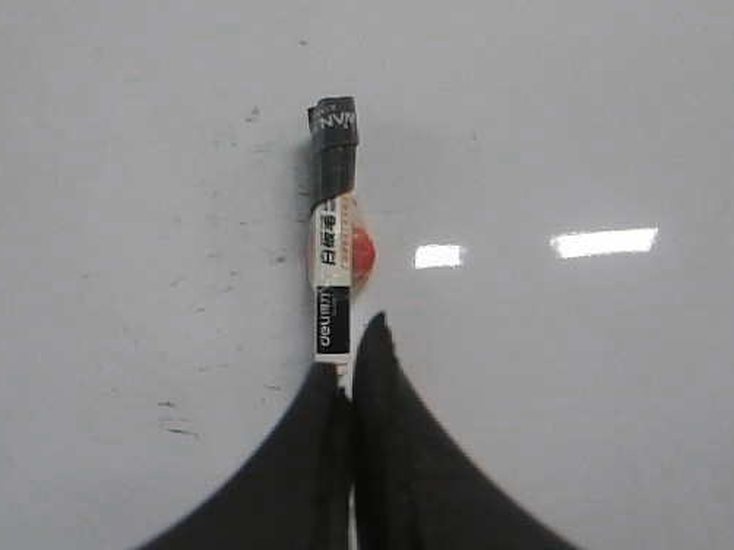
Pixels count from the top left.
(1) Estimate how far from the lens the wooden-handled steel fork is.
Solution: Can't see any wooden-handled steel fork.
(2) I need to know which of the spot at (379, 493) and the spot at (100, 198) is farther from the camera.
Solution: The spot at (100, 198).
(3) Estimate the true distance between the marker at (335, 245) and the spot at (654, 145).
Solution: Around 15.8 cm.
(4) Checking: how far is the board at (620, 76) from my camera right now?
Solution: Around 33.6 cm.
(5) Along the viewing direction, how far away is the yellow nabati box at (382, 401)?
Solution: No yellow nabati box visible.
